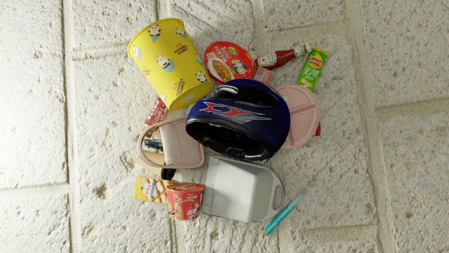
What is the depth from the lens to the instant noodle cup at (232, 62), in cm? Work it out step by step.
Opposite edges: (204, 62), (253, 62)
True size across the line of sight ≈ 18.2 cm
Size in pixels = 253 - 204 = 49 px
Focal length ≈ 320 px
Depth = focal length × true size / size in pixels = 320 × 18.2 / 49 = 118.9 cm
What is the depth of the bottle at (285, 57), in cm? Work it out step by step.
Opposite edges: (255, 67), (310, 46)
True size across the line of sight ≈ 21.3 cm
Size in pixels = √((310 - 255)² + (67 - 46)²) = 59 px
Depth = focal length × true size / size in pixels = 320 × 21.3 / 59 = 115.5 cm
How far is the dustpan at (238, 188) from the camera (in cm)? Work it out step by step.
Opposite edges: (205, 184), (284, 199)
True size across the line of sight ≈ 29.0 cm
Size in pixels = √((284 - 205)² + (199 - 184)²) = 80 px
Depth = focal length × true size / size in pixels = 320 × 29.0 / 80 = 116.0 cm
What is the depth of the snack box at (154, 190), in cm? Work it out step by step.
Opposite edges: (135, 179), (170, 184)
True size across the line of sight ≈ 13.3 cm
Size in pixels = √((170 - 135)² + (184 - 179)²) = 35 px
Depth = focal length × true size / size in pixels = 320 × 13.3 / 35 = 121.6 cm
